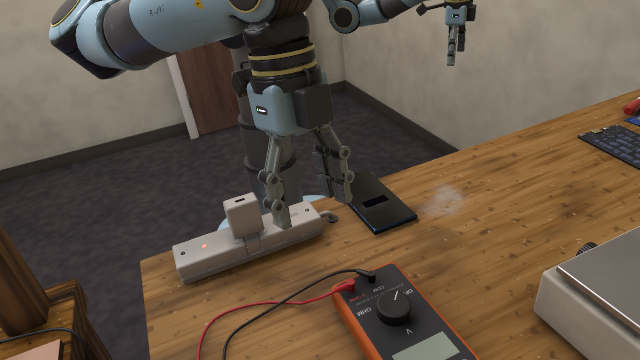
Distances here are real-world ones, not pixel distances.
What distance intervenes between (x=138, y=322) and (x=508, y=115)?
5.450 feet

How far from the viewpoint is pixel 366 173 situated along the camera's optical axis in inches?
27.92

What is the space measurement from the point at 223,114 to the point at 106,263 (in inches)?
50.55

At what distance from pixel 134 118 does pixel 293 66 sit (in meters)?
2.593

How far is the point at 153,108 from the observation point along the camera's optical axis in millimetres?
2704

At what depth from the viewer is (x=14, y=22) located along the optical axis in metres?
2.217

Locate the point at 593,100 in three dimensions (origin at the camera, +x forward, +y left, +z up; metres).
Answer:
(1.404, -0.906, 0.263)

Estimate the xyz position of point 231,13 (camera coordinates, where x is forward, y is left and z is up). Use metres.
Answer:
(0.372, 0.078, 0.146)

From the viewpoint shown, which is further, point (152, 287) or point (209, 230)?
point (209, 230)

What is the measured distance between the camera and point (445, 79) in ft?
6.833

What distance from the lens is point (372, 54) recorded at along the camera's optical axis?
8.780 feet

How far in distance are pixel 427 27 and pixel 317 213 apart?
1.776 metres

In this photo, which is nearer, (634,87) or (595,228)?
(595,228)

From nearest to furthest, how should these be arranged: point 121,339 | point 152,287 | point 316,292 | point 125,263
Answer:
1. point 316,292
2. point 152,287
3. point 121,339
4. point 125,263

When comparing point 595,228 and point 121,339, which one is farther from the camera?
point 121,339

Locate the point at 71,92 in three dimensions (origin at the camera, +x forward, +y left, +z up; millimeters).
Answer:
(2474, 1450, 511)

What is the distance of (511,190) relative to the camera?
0.644m

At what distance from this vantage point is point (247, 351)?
17.94 inches

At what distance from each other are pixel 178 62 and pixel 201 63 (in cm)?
13.4

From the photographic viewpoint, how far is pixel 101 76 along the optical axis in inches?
22.48

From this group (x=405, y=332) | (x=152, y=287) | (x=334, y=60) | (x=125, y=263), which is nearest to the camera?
(x=405, y=332)

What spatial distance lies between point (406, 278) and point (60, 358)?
404mm

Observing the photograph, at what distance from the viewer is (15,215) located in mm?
2224
